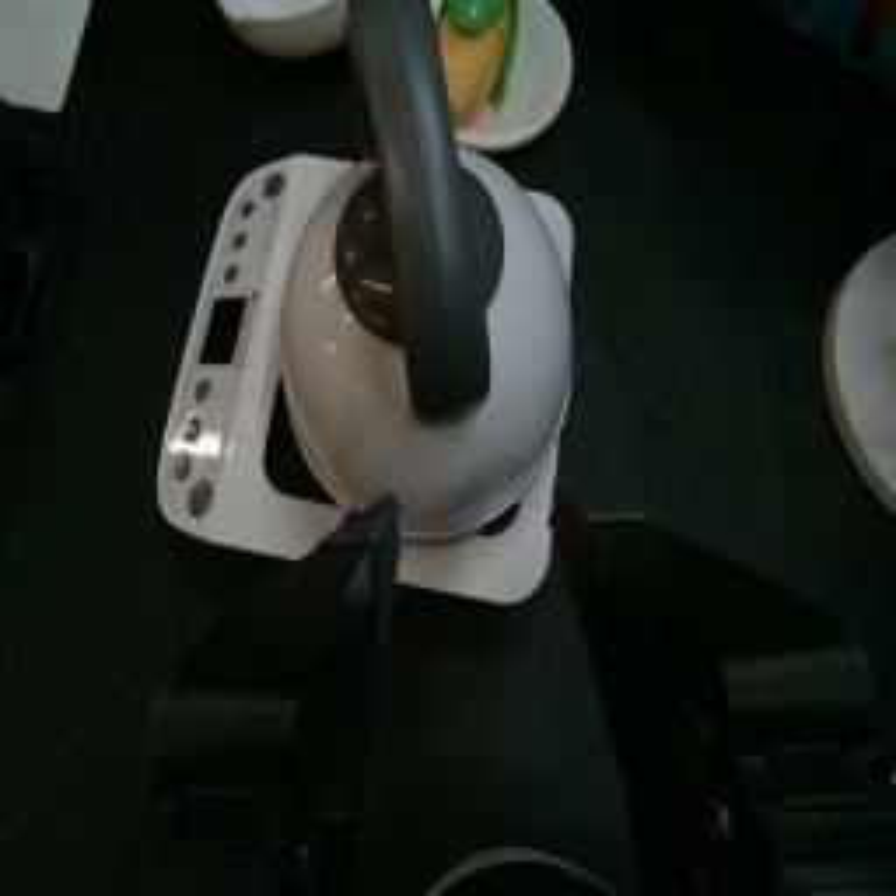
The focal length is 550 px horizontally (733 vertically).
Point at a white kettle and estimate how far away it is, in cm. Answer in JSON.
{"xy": [428, 337], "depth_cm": 15.1}
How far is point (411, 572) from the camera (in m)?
0.244
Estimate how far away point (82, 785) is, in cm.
24.8
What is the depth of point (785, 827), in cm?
6.5
